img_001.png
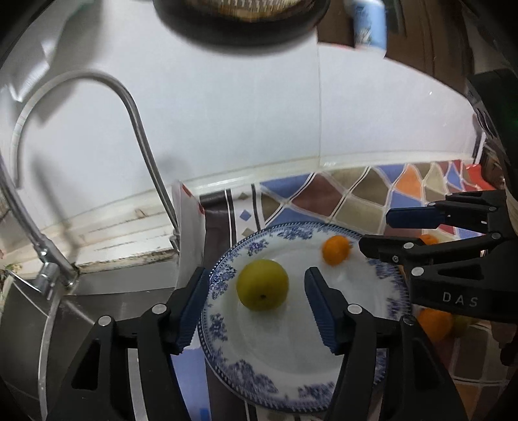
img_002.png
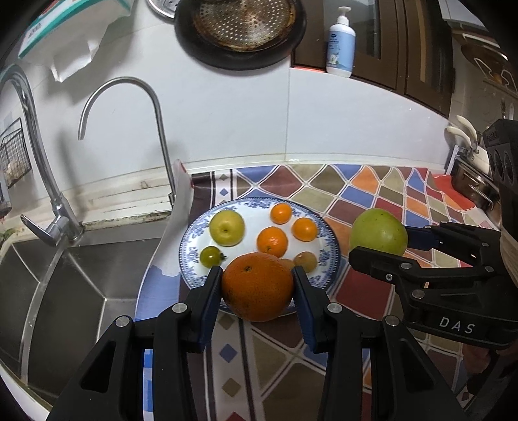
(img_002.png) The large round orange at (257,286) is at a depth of 10cm.
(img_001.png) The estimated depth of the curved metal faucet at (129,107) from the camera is 12cm.
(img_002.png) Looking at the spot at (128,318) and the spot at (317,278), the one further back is the spot at (317,278).
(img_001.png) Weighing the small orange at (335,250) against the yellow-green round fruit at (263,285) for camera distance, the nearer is the yellow-green round fruit.
